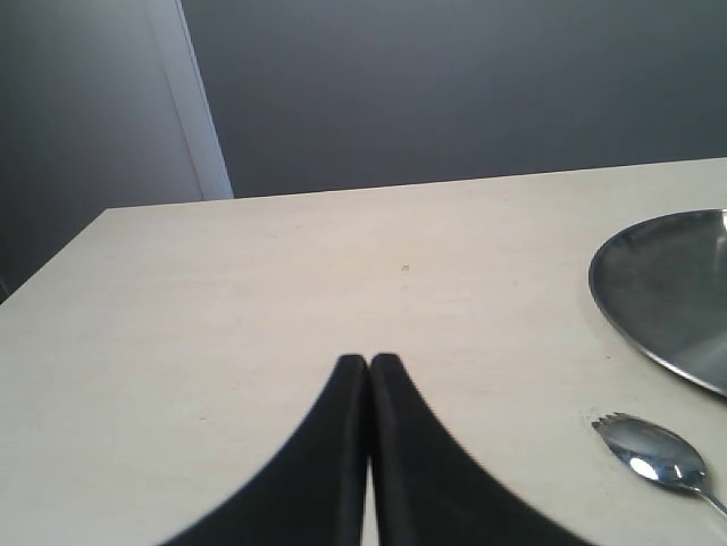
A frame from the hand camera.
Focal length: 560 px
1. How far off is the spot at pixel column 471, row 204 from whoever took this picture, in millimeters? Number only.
639
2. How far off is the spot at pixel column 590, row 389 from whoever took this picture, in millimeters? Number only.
374
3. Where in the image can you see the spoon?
column 654, row 454
